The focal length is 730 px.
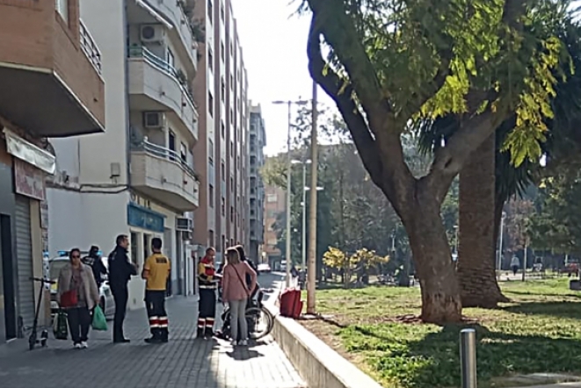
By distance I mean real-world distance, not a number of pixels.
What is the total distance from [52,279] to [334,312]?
6482mm

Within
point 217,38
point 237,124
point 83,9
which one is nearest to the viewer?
point 83,9

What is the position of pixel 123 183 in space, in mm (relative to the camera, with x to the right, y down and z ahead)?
(-5039, -305, 21955)

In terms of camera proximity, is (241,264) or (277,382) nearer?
(277,382)

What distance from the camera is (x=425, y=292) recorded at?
426 inches

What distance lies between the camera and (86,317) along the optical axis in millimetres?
11669

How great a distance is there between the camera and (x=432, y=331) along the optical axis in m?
9.66

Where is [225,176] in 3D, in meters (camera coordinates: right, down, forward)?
(-4.63, -1.22, 51.89)

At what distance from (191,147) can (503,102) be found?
25.5 m

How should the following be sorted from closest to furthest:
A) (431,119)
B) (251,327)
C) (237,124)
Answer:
(251,327), (431,119), (237,124)

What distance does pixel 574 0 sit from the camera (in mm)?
18255

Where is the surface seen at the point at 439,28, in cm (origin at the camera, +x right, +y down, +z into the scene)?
(185, -206, 912)

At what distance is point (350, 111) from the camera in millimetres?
11128

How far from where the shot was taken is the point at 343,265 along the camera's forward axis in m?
45.1

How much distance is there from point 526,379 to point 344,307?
912 cm

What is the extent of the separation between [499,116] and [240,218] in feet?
192

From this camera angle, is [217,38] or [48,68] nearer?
[48,68]

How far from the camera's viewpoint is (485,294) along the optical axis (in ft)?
48.9

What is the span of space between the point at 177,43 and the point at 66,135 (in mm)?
12806

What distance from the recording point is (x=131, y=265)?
12.2 m

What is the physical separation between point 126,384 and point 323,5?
17.7ft

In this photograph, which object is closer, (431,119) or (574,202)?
(431,119)

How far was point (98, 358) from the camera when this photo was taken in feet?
34.3
